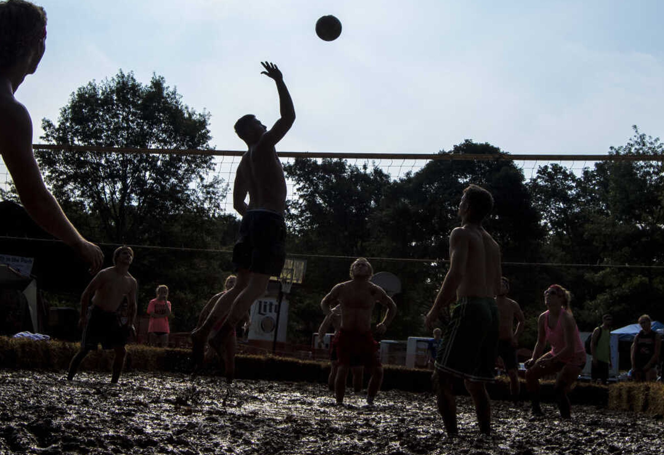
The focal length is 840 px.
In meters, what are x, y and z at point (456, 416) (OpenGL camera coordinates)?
(0.99, -1.49, -6.65)

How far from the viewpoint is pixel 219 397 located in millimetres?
8841

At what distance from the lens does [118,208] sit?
40.5m

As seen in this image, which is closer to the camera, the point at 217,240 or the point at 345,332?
the point at 345,332

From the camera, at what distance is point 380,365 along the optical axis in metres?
9.93

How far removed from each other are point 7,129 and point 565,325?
755cm

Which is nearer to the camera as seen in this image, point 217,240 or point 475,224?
point 475,224

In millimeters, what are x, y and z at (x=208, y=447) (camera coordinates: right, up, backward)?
(-578, -1038, -4086)

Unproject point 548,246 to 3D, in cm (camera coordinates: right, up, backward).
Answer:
(1503, -135, -5736)

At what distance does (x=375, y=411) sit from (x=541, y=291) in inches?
1549

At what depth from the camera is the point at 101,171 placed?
132ft

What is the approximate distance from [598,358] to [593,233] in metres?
30.3

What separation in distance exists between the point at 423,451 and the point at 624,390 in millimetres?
10920

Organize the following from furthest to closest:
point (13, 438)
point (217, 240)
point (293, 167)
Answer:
1. point (293, 167)
2. point (217, 240)
3. point (13, 438)

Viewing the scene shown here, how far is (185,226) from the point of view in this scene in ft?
137

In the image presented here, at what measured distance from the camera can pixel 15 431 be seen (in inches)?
152

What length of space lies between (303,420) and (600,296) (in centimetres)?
4012

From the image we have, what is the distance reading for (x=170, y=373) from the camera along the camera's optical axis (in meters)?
15.6

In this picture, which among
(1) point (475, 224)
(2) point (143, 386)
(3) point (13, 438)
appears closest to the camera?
(3) point (13, 438)

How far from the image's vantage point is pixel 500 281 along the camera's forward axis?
653cm

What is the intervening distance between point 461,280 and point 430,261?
17.1 metres

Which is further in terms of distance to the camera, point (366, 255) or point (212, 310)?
point (366, 255)

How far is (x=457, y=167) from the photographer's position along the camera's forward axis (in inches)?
1849
